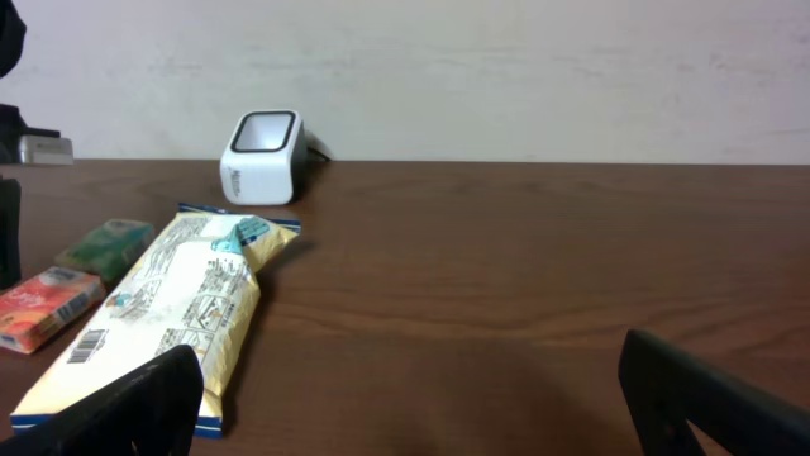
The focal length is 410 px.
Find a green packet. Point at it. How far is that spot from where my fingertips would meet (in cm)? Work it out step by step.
Where the fingertips would meet: pixel (400, 377), depth ≈ 9.5 cm
Green packet: pixel (105, 253), depth ≈ 38.4 cm
Ahead = object depth - fingertip depth = 38.4 - 9.5 = 28.9 cm
Right of the fingertips ≈ -27.9 cm
Down from the fingertips ≈ -0.9 cm
Total distance = sqrt(ahead^2 + right^2 + down^2) = sqrt(28.9^2 + (-27.9)^2 + (-0.9)^2) = 40.2 cm
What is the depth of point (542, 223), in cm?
45.1
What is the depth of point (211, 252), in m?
0.335
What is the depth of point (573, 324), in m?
0.323
